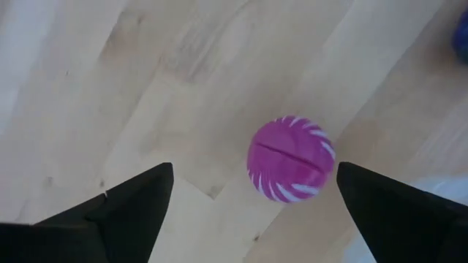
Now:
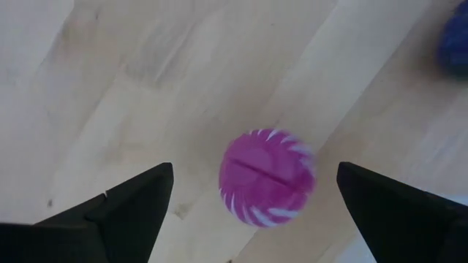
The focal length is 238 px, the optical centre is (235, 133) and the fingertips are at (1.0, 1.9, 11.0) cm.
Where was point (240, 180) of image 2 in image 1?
[266, 161]
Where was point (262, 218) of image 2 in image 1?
[287, 194]
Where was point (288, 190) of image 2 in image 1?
[309, 169]
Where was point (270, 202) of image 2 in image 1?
[293, 179]
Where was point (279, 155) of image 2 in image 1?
[301, 138]
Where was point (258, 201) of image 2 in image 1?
[283, 178]
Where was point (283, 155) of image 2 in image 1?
[305, 139]
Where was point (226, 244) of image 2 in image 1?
[252, 221]
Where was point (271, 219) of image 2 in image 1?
[295, 195]
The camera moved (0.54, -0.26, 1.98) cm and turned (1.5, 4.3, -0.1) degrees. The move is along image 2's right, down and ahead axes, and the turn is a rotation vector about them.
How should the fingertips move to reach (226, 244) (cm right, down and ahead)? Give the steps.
Match in image 1: (252, 221)
Lens distortion: small
Corrected for the turn = (252, 221) rotated by (-1.5, -4.3, 0.1) degrees = (234, 228)
Shift in y = 228 - 244 = -16 px
Pixels from centre = 228 - 133 = 95 px
Depth = (focal length · move down - pixels from centre · move ahead) / shift = (238 · (-0.26) - 95 · 1.98) / (-16) = (-61.88 - 188.1) / (-16) = -249.98 / (-16) = 15.6 cm
Right of the camera = (x - centre x) · depth / focal length = (226 - 235) · 15.6 / 238 = -0.6 cm
Down from the camera = (y - centre y) · depth / focal length = (244 - 133) · 15.6 / 238 = 7.3 cm
Offset = (right, down, depth) - fingertips = (-0.6, 7.3, 15.6) - (1.0, 1.9, 11.0) = (-1.6, 5.4, 4.6) cm
Is that point where the fingertips would close? no
